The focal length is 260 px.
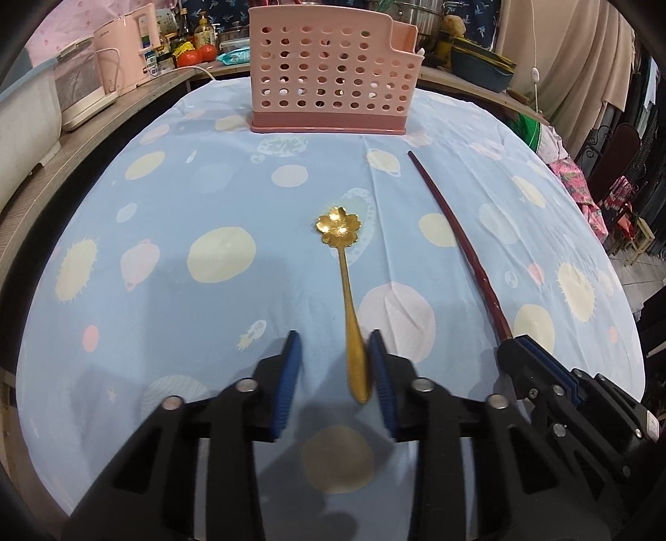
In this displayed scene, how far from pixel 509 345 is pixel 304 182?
0.614ft

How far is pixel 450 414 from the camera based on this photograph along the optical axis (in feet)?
0.200

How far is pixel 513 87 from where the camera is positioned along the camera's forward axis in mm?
726

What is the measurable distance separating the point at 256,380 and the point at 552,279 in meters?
0.234

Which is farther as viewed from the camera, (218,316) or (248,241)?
(248,241)

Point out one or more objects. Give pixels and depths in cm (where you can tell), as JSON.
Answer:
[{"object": "chopsticks", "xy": [466, 245], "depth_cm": 17.1}, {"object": "pink kettle", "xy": [124, 50]}, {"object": "blue patterned tablecloth", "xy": [217, 199], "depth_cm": 18.1}, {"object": "basket", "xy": [328, 79], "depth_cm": 20.7}, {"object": "gold spoon", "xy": [345, 266], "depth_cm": 15.6}, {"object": "wooden counter", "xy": [83, 137]}]

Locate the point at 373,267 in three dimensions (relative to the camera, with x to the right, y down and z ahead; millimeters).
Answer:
(24, -2, 156)

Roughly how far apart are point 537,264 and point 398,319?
0.147 meters

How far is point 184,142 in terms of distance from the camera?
232 mm

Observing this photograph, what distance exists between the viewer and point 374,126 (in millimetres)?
261

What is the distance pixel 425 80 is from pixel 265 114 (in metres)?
0.530

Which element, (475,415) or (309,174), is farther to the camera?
(309,174)

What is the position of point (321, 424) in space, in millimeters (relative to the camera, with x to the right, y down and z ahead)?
(-6, 72, 104)

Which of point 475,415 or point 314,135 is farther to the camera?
point 314,135

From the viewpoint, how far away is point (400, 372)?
0.088 meters

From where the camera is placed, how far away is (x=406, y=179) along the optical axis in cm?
21.1

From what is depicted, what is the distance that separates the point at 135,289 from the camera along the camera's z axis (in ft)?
0.432

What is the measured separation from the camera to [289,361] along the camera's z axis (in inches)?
3.83
